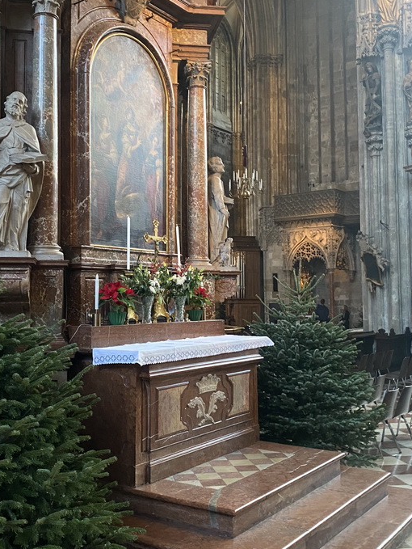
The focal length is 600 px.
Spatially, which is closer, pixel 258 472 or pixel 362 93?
pixel 258 472

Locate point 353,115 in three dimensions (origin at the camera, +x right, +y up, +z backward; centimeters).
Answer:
(558, 604, -2276)

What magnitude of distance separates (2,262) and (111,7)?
3.13 metres

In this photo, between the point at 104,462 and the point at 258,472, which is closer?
the point at 104,462

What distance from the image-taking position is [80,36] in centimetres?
581

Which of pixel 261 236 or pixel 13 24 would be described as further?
pixel 261 236

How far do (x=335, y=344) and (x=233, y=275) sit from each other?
1595 millimetres

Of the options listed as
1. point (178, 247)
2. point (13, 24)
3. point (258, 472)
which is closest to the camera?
point (258, 472)

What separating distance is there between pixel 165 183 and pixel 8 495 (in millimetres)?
4440

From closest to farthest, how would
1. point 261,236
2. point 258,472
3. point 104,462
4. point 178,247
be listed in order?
point 104,462 < point 258,472 < point 178,247 < point 261,236

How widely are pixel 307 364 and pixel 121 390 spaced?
2.58 m

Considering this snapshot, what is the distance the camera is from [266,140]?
23417mm

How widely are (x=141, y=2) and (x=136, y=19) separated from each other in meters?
0.22

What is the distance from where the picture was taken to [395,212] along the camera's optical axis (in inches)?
561

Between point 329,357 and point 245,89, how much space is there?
63.4ft

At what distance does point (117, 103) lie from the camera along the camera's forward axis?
6219 mm

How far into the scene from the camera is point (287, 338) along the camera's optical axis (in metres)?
6.50

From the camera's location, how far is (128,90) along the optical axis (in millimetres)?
6350

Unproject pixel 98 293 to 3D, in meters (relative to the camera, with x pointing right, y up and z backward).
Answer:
(-0.92, -0.16, -5.08)

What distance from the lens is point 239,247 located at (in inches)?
864

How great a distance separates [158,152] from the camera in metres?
6.72

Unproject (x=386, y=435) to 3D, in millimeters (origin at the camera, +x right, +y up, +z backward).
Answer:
(2354, -2097, -8037)

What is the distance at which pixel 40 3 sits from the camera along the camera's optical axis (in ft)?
17.3
